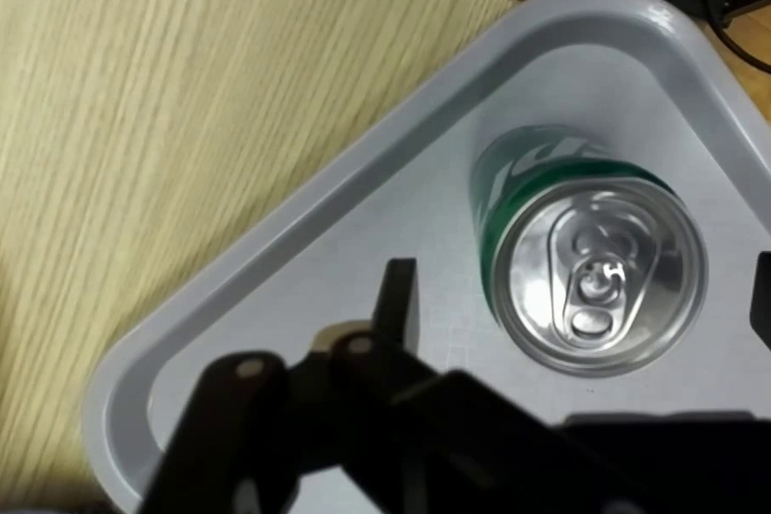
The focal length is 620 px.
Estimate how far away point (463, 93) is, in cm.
23.6
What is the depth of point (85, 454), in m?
0.279
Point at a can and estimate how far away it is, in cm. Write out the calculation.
Pixel: (590, 240)
Opposite edges: (480, 262), (699, 234)
Apparent span = √((699 - 480)² + (262 - 234)²) = 221 px
True span ≈ 5.4 cm
Distance = focal length · true span / apparent span = 620 · 5.4 / 221 = 15.1 cm
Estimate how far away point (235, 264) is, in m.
0.244
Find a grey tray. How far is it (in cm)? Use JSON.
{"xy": [594, 61], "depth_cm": 24.4}
